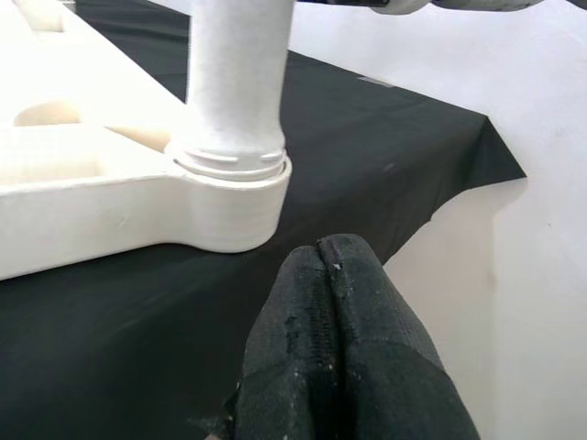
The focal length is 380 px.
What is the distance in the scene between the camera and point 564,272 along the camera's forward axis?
1.826 feet

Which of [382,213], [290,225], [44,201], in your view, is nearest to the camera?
[44,201]

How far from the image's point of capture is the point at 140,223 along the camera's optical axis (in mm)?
162

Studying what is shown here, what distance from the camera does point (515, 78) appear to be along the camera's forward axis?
1.664ft

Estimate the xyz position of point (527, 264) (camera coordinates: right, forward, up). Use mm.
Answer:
(361, 582, -73)

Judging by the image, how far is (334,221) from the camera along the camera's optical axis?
0.257 m

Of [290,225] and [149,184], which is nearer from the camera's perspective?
[149,184]

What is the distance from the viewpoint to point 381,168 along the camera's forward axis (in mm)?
323

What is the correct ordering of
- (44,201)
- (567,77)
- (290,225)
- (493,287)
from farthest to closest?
1. (493,287)
2. (567,77)
3. (290,225)
4. (44,201)

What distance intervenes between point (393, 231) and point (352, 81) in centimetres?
32.5

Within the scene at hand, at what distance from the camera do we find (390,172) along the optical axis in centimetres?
32.7

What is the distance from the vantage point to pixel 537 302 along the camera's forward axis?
1.952ft

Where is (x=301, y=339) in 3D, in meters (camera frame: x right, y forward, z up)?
(0.001, 0.061, -0.020)

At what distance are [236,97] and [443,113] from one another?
1.416ft

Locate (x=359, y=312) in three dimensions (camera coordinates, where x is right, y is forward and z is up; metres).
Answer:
(0.011, 0.064, -0.016)

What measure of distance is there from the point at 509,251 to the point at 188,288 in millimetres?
574

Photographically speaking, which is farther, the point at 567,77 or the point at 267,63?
the point at 567,77

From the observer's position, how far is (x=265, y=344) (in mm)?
63

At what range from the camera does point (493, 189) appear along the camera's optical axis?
0.570 m

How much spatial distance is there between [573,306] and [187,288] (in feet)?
2.061

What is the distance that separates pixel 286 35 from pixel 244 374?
5.23 inches

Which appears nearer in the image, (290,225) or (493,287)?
(290,225)
